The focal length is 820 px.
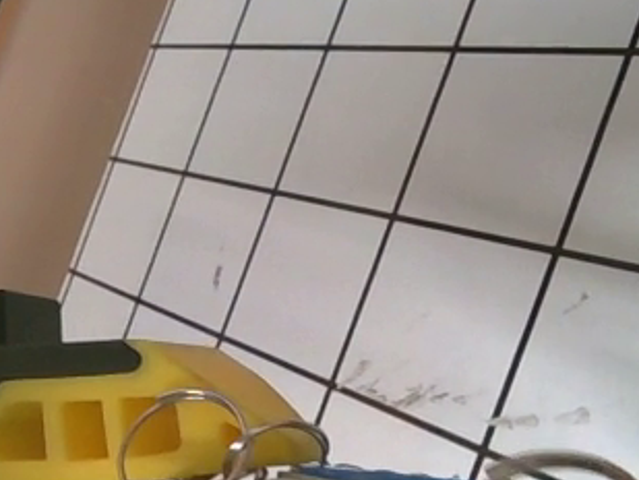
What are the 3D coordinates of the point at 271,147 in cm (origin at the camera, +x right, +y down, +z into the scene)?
(-3.3, -6.1, 55.3)

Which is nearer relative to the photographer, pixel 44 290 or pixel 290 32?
pixel 290 32

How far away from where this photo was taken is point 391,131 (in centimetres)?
49.0

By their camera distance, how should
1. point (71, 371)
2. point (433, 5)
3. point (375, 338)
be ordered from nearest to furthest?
point (71, 371) < point (375, 338) < point (433, 5)

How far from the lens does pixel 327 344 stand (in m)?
0.470

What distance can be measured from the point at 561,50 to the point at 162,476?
0.358 metres

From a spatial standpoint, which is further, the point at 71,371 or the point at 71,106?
the point at 71,106

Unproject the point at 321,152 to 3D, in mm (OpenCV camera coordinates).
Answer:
(0, -54, 521)

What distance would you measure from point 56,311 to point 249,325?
31.3cm

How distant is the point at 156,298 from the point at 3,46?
25.6 cm

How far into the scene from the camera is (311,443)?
0.148 m

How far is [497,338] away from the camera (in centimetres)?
40.6

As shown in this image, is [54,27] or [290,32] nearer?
[290,32]

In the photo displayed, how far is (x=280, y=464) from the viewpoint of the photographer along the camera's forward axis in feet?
0.465

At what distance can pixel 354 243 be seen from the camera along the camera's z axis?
48.2cm

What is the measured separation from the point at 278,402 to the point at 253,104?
0.445 m

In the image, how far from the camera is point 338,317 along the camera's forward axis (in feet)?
1.545

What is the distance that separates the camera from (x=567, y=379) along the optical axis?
377mm

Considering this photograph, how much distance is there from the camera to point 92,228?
0.666 metres

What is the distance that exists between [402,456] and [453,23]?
0.800ft

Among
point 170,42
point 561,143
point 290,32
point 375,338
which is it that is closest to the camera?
point 561,143

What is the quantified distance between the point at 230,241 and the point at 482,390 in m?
0.216

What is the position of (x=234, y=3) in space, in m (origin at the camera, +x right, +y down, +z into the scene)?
(-0.066, -0.179, 0.632)
